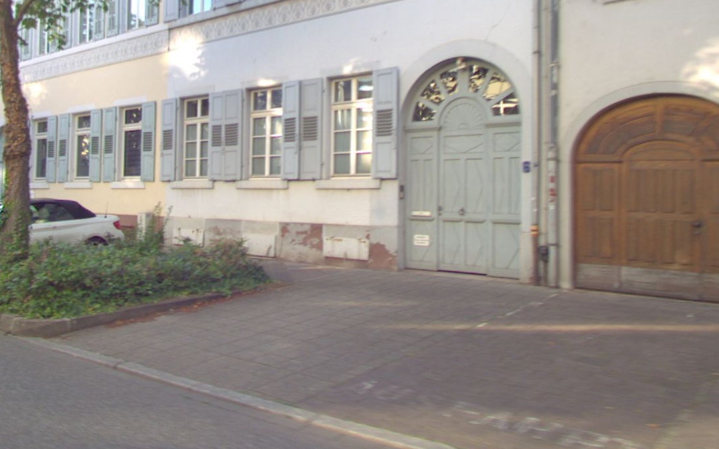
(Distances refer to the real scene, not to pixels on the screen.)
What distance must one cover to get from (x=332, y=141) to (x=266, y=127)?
5.83ft

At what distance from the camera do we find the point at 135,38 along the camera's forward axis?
642 inches

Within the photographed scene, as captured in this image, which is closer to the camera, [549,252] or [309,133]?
[549,252]

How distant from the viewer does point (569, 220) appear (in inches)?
415

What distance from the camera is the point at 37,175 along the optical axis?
19.7 m

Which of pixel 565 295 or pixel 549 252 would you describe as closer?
pixel 565 295

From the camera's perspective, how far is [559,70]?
1047cm

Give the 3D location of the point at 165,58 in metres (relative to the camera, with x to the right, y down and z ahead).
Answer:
(-4.80, -4.01, 15.67)

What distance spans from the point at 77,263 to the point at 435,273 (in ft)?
19.5

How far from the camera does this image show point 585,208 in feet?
34.5

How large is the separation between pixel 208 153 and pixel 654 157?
8899 mm

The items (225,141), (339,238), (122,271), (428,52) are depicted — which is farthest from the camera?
(225,141)

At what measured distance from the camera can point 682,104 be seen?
32.2 ft

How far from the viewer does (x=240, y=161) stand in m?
14.2

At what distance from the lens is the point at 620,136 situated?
1023cm

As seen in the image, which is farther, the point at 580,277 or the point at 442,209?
the point at 442,209

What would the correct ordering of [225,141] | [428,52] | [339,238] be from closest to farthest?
[428,52]
[339,238]
[225,141]

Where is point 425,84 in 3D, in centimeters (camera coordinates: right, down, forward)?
(114, -243, 1202)

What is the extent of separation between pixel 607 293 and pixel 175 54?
1075cm

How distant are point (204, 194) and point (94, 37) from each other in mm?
6292

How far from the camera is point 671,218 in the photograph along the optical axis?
9.96 meters

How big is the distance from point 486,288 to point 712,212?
304 cm

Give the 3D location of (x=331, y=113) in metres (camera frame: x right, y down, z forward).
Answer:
(-0.56, -2.14, 13.06)
